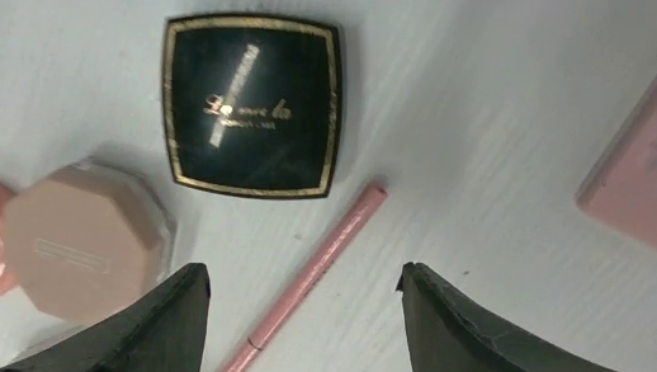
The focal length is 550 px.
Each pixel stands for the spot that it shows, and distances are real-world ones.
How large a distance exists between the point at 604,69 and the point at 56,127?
0.705 ft

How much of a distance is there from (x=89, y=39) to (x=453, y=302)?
7.09 inches

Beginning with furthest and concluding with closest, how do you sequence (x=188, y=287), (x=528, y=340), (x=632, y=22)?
(x=632, y=22) → (x=188, y=287) → (x=528, y=340)

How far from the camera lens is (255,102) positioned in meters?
0.195

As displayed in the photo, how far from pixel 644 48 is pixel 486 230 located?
0.083m

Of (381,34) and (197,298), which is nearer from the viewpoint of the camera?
(197,298)

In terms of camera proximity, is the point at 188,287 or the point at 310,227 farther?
the point at 310,227

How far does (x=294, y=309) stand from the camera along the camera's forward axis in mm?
240

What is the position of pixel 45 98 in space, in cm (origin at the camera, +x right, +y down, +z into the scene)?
(-11.9, -3.7, 22.6)

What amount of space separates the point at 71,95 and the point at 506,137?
0.572ft

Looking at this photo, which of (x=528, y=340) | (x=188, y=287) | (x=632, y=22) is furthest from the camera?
(x=632, y=22)

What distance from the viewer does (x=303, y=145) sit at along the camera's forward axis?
0.199 m

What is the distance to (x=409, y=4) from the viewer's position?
0.647 feet

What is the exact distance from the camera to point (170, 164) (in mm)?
209

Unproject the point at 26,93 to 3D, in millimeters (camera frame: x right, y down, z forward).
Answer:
(-127, -39, 227)

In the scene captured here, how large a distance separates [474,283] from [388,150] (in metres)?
0.066

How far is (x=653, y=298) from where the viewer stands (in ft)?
0.712

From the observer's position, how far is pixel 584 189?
208 millimetres

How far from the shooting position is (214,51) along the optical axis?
0.193 metres

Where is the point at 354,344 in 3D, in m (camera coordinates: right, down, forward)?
(0.011, 0.071, 0.242)

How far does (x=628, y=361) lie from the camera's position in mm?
226

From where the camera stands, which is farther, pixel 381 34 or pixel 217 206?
pixel 217 206
